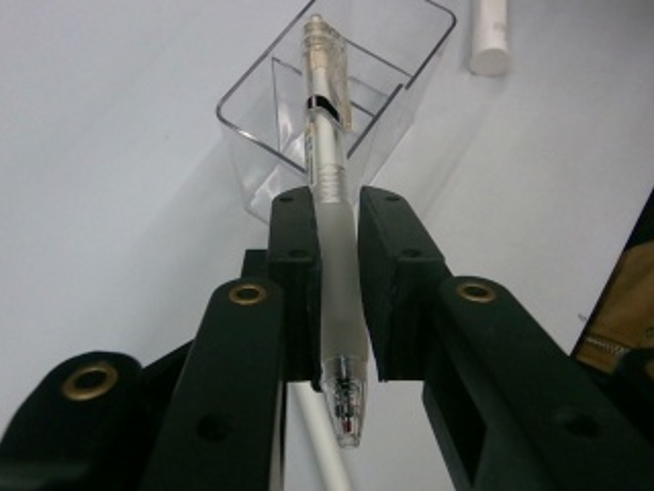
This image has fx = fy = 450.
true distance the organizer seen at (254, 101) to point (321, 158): 9.0 cm
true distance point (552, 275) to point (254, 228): 19.0 cm
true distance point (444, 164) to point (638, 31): 19.5 cm
